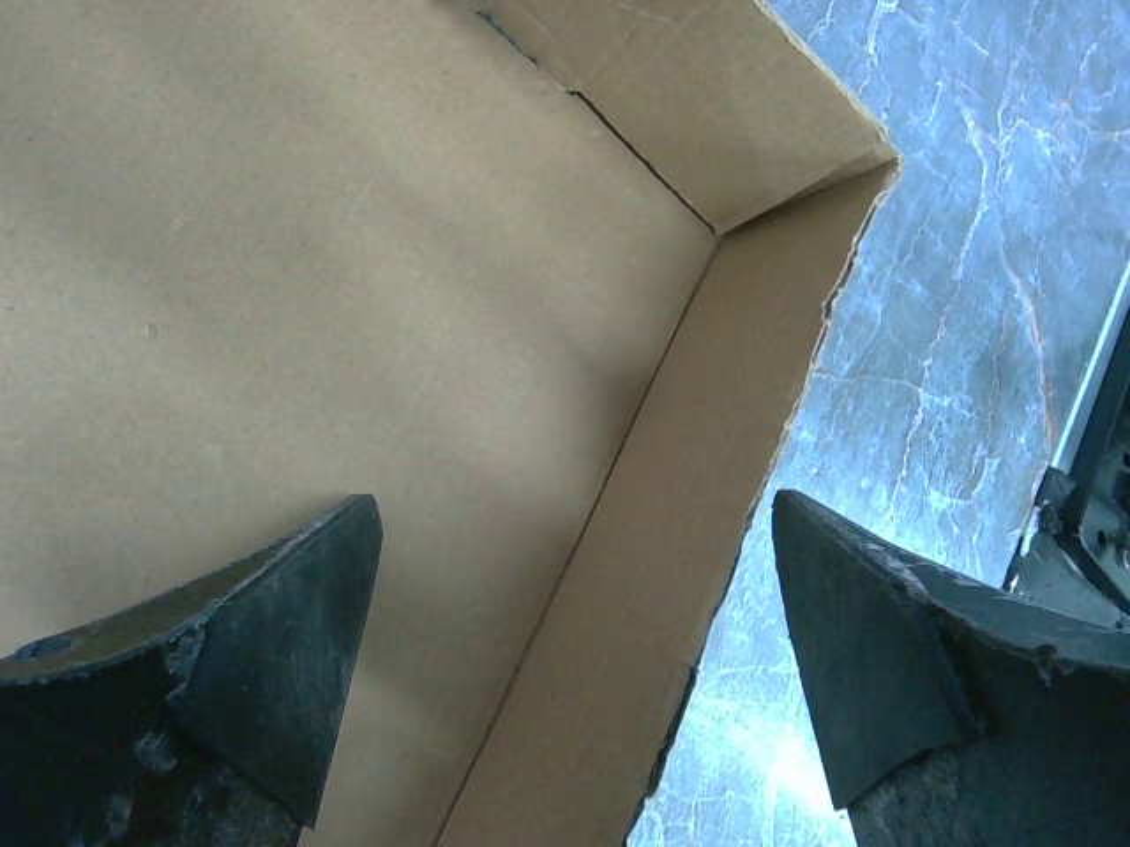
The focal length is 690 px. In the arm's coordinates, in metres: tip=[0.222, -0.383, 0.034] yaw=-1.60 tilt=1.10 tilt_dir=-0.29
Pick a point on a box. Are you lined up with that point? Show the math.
Box: at (491, 265)
Going straight down, the gripper lands at: (525, 513)
Error right in the image ≈ -0.010 m
Error up in the image ≈ 0.061 m
Image right, in the arm's axes = (cos(yaw), sin(yaw)) = (cos(-1.60), sin(-1.60)) = (-0.029, -1.000)
Image up, in the arm's axes = (-sin(yaw), cos(yaw)) = (1.000, -0.029)
Move = error right * image right + error up * image up = -0.010 * (-0.029, -1.000) + 0.061 * (1.000, -0.029) = (0.061, 0.008) m
New position = tip + move = (0.222, -0.383) + (0.061, 0.008) = (0.283, -0.375) m
Length of the move = sqrt(0.061^2 + 0.008^2) = 0.062 m
Lined up (within 0.02 m)? 0.062 >= 0.02, so no
